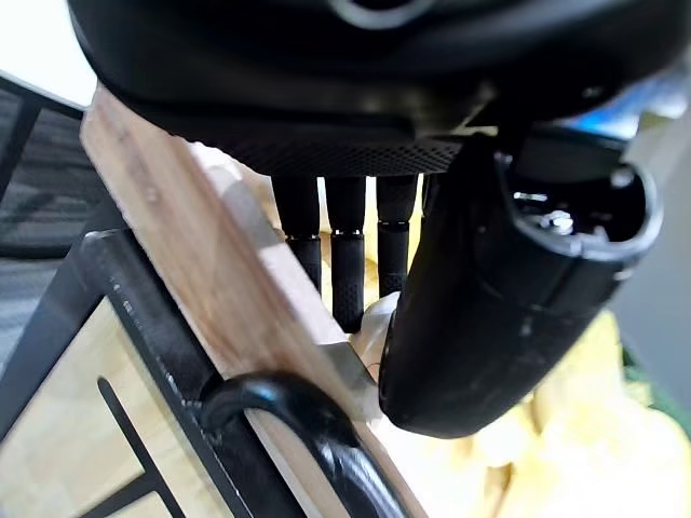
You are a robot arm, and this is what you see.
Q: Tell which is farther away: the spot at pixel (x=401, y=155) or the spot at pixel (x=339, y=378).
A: the spot at pixel (x=339, y=378)
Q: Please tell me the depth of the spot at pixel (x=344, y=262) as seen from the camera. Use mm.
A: 146 millimetres
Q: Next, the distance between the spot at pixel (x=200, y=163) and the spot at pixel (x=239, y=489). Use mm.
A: 128 millimetres
